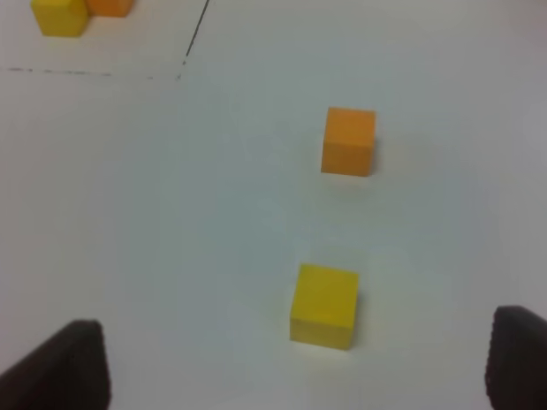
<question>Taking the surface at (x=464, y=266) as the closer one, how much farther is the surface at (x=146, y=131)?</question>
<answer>~0.094 m.</answer>
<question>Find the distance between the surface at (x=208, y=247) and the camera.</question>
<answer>~0.426 m.</answer>
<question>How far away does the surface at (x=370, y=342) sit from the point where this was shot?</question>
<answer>~0.375 m.</answer>
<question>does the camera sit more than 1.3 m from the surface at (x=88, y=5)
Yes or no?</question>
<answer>No.</answer>
